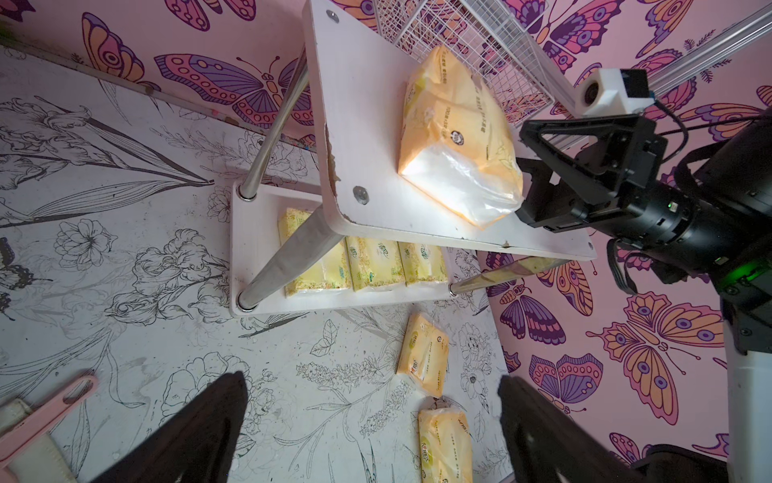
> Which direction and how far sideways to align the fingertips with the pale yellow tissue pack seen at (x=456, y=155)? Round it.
right: 2 inches
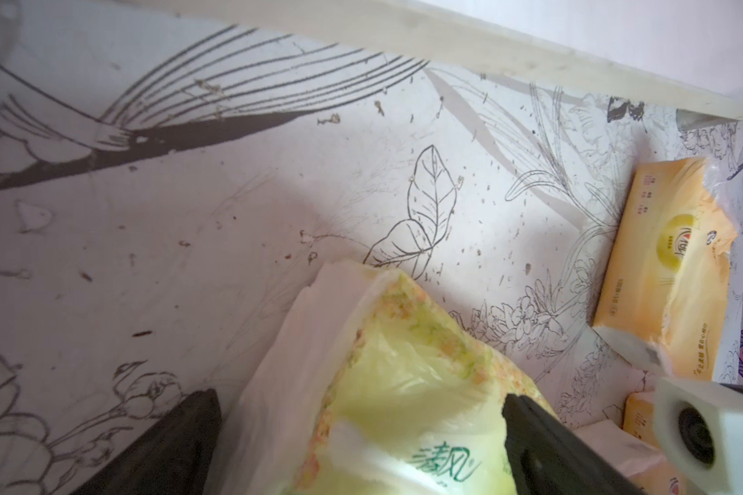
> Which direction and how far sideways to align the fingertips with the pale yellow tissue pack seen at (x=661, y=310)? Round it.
right: 7 inches
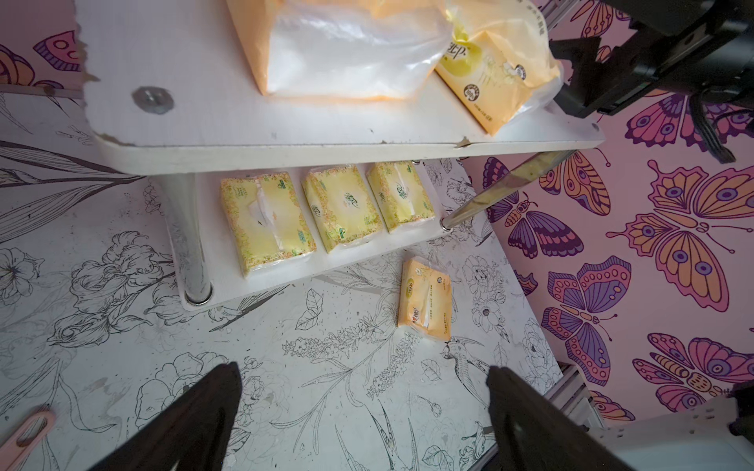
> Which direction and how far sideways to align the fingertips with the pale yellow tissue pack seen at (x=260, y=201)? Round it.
left: 5 inches
